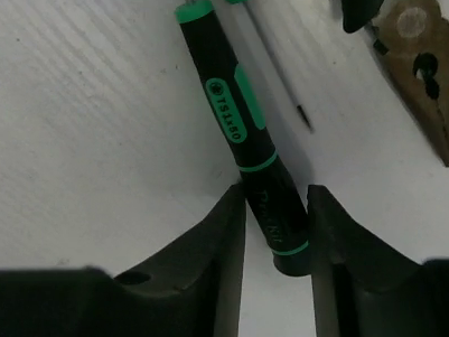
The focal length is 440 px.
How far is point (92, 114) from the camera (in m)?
0.128
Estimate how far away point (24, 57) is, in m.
0.117
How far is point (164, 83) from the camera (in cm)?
12.7
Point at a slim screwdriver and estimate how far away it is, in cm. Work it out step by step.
Pixel: (270, 189)
Edges: (198, 71), (236, 55)
Apparent size = √((236 − 198)² + (71 − 55)²) = 41 px
Real size ≈ 1.2 cm
Distance = focal length × real size ÷ apparent size = 440 × 1.2 ÷ 41 = 12.9 cm
